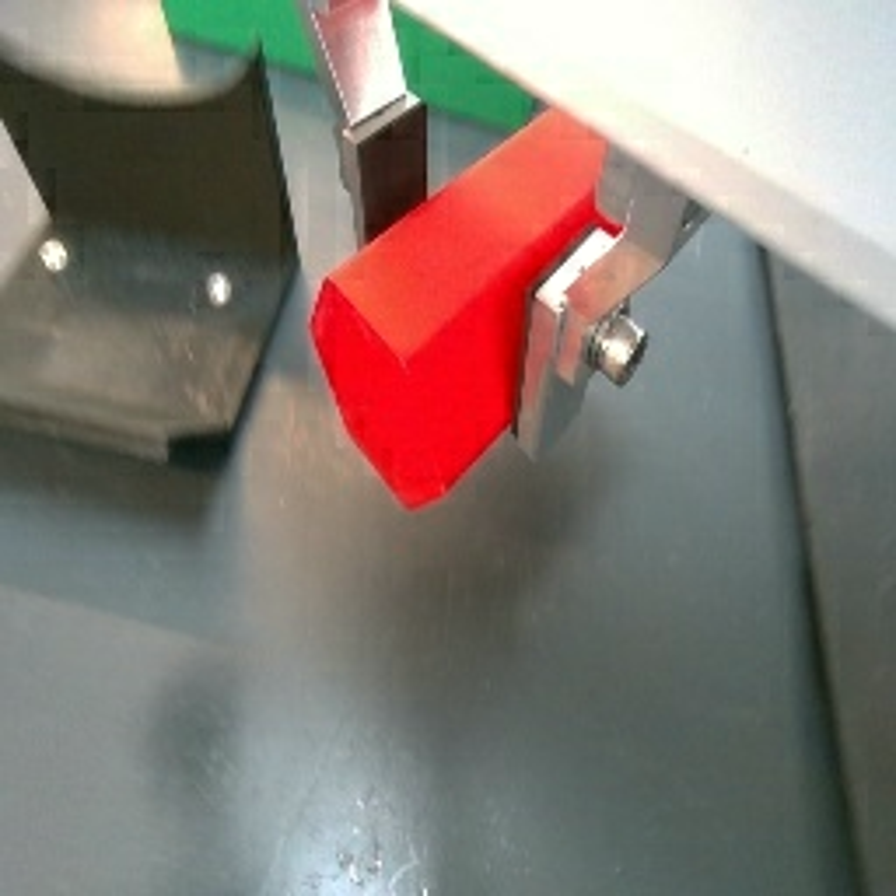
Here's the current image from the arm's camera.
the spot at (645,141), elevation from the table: 13.3 cm
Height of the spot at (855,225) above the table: 13.6 cm
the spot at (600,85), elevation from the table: 13.5 cm
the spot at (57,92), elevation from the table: 5.4 cm
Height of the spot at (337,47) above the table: 10.8 cm
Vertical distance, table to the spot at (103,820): 0.0 cm
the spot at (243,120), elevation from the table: 5.5 cm
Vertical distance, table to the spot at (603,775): 0.0 cm
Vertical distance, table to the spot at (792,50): 14.1 cm
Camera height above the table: 16.9 cm
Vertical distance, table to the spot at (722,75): 13.9 cm
